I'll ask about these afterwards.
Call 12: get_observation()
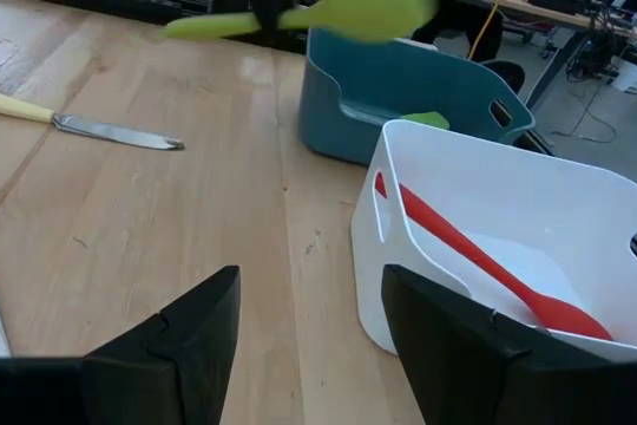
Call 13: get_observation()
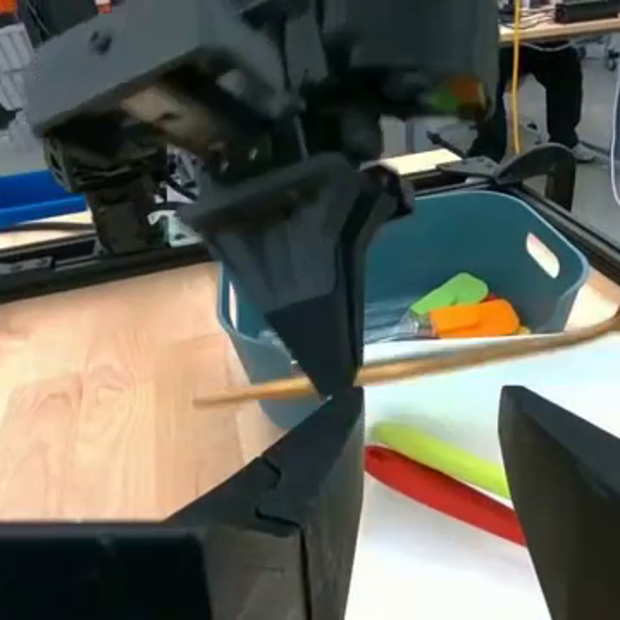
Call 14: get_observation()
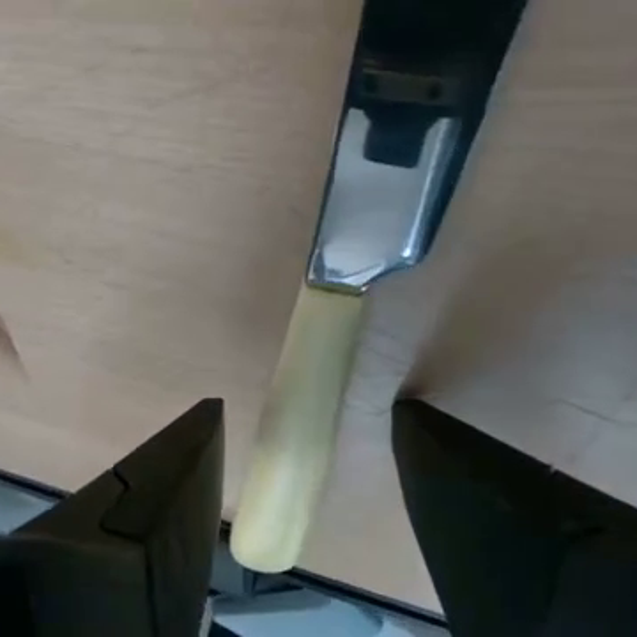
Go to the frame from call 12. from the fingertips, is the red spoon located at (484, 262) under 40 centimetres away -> Yes
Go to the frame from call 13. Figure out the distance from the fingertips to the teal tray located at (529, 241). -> 29.2 centimetres
